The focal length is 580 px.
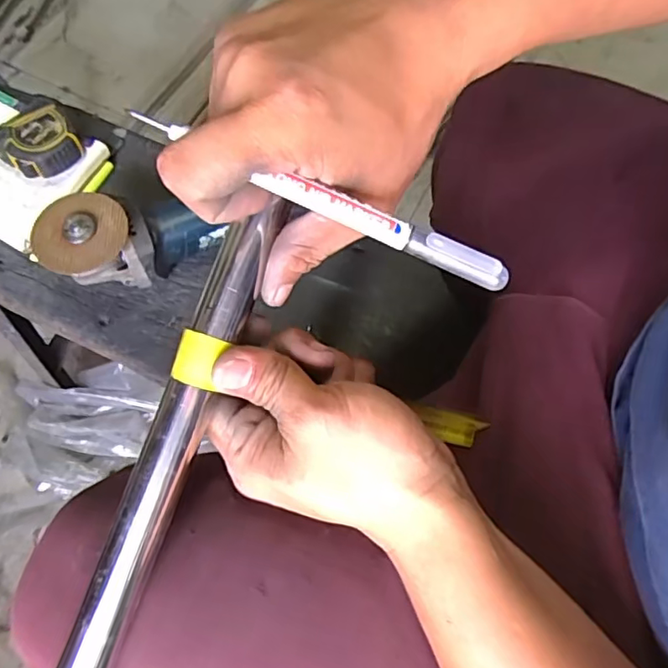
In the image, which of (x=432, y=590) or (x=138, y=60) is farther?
(x=138, y=60)

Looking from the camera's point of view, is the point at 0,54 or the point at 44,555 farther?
the point at 0,54

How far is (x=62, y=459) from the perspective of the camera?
2.876ft

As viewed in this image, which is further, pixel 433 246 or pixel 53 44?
pixel 53 44

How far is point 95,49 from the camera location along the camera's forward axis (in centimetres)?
125.9

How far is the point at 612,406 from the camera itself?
0.368 metres

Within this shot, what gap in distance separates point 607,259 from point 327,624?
0.325 m

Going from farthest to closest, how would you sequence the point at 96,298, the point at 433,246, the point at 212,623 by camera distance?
the point at 96,298 > the point at 212,623 > the point at 433,246

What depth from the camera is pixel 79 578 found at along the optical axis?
282 mm

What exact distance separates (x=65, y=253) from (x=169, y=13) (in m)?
1.017

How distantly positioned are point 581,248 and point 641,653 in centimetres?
28.0

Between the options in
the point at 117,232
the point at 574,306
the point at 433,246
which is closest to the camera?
the point at 433,246

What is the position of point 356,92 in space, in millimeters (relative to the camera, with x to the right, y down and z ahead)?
(8, -90, 221)

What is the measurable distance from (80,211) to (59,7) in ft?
3.293

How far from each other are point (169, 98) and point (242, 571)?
46.46 inches

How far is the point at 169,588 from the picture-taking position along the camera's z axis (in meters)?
0.277

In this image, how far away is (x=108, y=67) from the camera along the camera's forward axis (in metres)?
1.256

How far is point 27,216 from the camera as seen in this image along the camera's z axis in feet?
2.011

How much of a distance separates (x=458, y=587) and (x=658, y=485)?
108 millimetres

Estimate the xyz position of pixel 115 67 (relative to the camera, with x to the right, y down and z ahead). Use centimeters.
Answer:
(-47.6, -57.6, 126.3)

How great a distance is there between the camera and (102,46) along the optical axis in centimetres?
126.3

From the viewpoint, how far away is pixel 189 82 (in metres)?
1.241

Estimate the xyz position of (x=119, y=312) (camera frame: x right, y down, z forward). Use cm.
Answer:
(-22.4, -2.2, 59.6)
